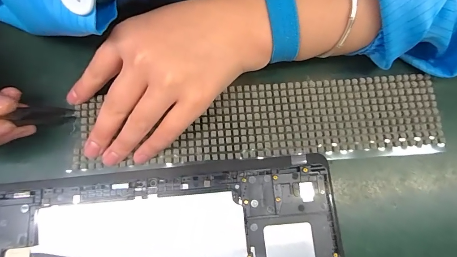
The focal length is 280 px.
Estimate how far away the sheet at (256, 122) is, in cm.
21.9
